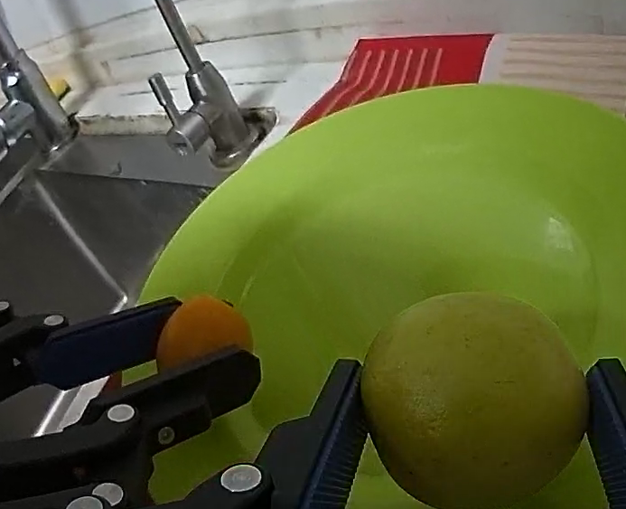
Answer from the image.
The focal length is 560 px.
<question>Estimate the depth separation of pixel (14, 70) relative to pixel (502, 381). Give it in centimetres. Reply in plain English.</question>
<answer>Around 36.5 cm deeper.</answer>
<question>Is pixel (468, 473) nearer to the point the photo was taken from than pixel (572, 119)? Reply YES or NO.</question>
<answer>YES</answer>
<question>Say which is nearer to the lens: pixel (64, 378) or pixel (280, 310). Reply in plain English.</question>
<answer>That's pixel (64, 378).</answer>
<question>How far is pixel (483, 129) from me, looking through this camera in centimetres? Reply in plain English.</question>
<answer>Maybe 22.6 cm.</answer>
